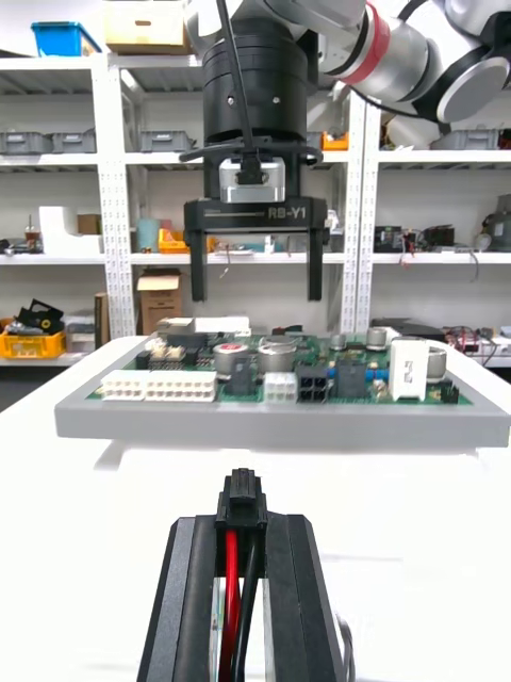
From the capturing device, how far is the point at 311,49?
1.140 feet

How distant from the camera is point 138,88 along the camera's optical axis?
8.537 ft

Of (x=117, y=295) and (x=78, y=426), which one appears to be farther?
(x=117, y=295)

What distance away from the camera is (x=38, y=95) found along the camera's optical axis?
273.7 centimetres

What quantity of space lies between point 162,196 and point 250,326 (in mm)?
1063

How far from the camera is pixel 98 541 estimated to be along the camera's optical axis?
32.1 cm

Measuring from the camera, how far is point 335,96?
8.646 feet

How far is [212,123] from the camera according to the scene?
335 mm

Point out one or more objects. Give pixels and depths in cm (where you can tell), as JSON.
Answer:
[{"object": "small black plug", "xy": [242, 496]}, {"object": "board", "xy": [277, 390], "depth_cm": 19.2}]

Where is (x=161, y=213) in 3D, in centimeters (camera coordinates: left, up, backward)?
(61.7, 85.7, -283.7)

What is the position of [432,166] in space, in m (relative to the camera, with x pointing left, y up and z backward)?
(-1.137, 1.089, -2.610)

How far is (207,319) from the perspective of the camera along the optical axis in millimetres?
2668

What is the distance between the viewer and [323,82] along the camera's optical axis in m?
2.57

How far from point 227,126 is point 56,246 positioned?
252.7cm

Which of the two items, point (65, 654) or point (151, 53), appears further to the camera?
point (151, 53)

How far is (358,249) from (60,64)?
76.50 inches

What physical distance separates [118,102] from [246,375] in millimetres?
2583
